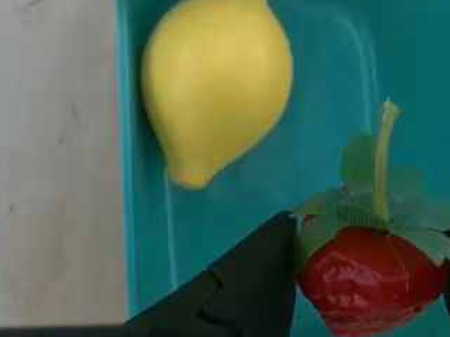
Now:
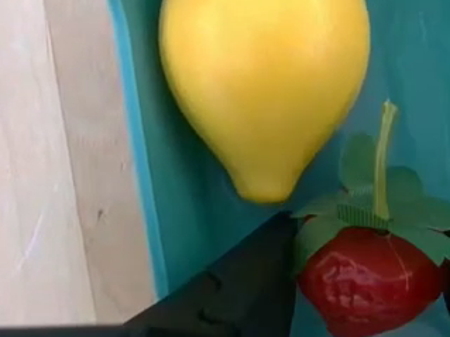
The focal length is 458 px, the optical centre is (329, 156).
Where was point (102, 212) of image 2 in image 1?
[13, 207]
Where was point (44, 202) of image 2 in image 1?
out of view
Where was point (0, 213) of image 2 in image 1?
out of view
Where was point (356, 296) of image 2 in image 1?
moved
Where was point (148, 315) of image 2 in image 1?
on the gripper
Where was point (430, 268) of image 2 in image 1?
on the gripper
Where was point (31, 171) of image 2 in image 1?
out of view
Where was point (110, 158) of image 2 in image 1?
[30, 164]
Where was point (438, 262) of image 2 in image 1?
on the gripper
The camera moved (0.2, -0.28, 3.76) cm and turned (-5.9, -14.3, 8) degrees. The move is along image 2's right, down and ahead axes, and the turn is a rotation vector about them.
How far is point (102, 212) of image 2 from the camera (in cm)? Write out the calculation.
Match in image 1: (13, 207)
Lens distortion: small
Without the rotation = (13, 207) rotated by (5.9, 14.3, -8) degrees = (167, 187)
Shift in x = 167 - 102 = 65 px
Pixels from centre = 167 - 329 = -162 px
Depth = (focal length * move right - pixels from centre * move ahead) / shift = (458 * 0.2 - (-162) * 3.76) / 65 = (91.6 - (-609.12)) / 65 = 700.72 / 65 = 10.8 cm
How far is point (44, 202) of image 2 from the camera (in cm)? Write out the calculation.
Match in image 1: out of view, so can't triangulate
Depth by eye ≈ 11.1 cm
